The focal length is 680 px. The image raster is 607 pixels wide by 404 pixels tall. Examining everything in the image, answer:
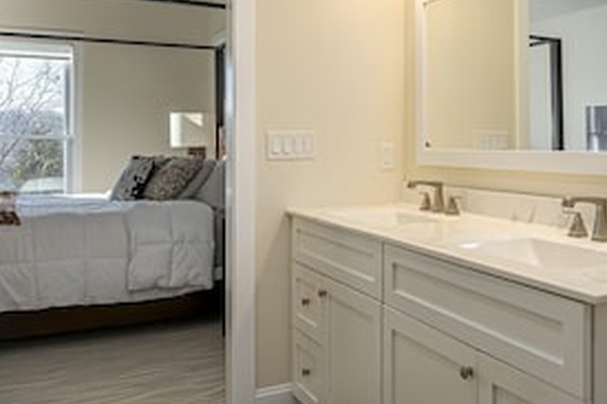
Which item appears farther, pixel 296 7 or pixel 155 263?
pixel 155 263

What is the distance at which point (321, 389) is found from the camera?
2571 millimetres

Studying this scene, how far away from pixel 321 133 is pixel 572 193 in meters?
1.19

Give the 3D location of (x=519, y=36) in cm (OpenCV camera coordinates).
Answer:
(74, -57, 224)

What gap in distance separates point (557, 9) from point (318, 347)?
1469 mm

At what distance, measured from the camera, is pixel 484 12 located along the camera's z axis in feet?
7.99

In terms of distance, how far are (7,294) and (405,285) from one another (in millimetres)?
2726

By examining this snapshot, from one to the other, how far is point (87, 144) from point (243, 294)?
166 inches

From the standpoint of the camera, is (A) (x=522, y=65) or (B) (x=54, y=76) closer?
(A) (x=522, y=65)

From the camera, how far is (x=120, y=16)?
6673mm

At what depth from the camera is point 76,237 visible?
4108 millimetres

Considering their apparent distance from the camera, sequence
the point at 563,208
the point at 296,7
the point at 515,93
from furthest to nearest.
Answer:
the point at 296,7, the point at 515,93, the point at 563,208

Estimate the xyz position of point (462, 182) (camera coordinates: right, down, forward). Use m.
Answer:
(0.63, -0.08, 2.63)

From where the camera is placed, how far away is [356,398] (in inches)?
89.1

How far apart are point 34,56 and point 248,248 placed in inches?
177

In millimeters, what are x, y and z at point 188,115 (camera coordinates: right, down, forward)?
(-927, -748, 6214)

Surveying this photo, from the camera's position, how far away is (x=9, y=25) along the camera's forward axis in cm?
636

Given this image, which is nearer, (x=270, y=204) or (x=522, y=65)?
(x=522, y=65)

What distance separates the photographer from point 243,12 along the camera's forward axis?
9.09 ft

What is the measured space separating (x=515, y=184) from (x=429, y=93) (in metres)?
0.68

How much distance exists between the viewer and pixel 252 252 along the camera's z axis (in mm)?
2851

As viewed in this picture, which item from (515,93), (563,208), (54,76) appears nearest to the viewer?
(563,208)

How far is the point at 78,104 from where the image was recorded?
6.61 metres
